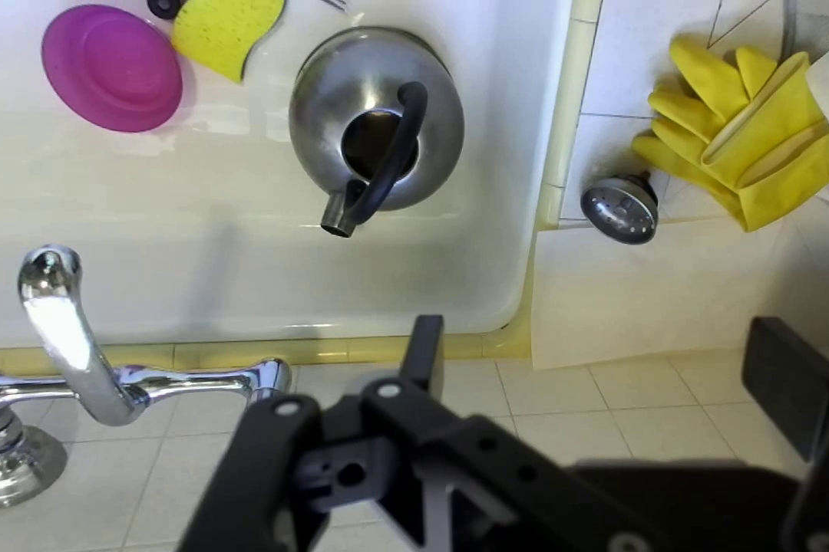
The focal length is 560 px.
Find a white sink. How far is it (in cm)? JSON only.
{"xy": [245, 276], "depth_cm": 65.7}
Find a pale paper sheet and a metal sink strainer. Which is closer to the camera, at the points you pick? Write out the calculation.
Pale paper sheet: at (644, 296), depth ≈ 65.4 cm
Metal sink strainer: at (619, 208), depth ≈ 54.9 cm
Depths: 54.9 < 65.4
Closer: metal sink strainer
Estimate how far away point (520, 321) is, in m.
0.657
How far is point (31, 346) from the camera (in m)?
0.606
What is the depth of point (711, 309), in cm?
68.4
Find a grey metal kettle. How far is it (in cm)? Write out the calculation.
Position in the image: (318, 126)
Edges: (343, 30), (406, 207)
Apparent span = √((406 − 343)² + (207 − 30)²) = 188 px
Physical span ≈ 19.3 cm
Distance from the camera = focal length × physical span ÷ apparent span = 560 × 19.3 ÷ 188 = 57.5 cm
